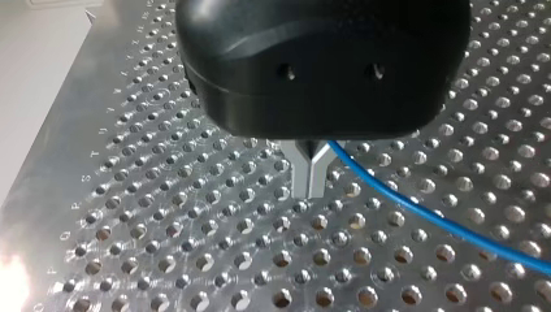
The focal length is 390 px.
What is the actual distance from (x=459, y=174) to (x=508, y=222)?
35 mm

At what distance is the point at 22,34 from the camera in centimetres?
43.4

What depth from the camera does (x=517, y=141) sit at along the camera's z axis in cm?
23.1

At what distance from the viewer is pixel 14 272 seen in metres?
0.213

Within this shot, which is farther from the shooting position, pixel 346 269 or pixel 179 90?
pixel 179 90

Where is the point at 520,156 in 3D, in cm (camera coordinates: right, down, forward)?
(13.6, -0.7, 22.5)

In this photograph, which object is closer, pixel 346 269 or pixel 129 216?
pixel 346 269

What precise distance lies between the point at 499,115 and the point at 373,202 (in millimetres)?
101

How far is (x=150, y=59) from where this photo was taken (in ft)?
1.039

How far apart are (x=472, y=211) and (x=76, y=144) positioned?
24.8 cm

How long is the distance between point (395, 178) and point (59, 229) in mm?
194

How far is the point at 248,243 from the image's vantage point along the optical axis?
210 mm

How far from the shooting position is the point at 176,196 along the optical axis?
235 millimetres

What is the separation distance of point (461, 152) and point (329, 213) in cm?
8.7

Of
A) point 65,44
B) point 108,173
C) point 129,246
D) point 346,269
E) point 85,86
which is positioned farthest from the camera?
point 65,44

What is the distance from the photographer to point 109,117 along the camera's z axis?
0.917ft

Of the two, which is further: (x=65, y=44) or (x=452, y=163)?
(x=65, y=44)

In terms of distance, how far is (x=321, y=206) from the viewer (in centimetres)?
21.9

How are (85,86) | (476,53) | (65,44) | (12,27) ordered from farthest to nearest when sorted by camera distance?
(12,27)
(65,44)
(85,86)
(476,53)

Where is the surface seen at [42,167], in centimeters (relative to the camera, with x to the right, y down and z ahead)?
(-15.5, -0.1, 25.8)

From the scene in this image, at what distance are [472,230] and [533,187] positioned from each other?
0.149 feet

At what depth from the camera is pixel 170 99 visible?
28.4 centimetres

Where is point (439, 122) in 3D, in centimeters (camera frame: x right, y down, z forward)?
(9.9, -2.8, 24.6)
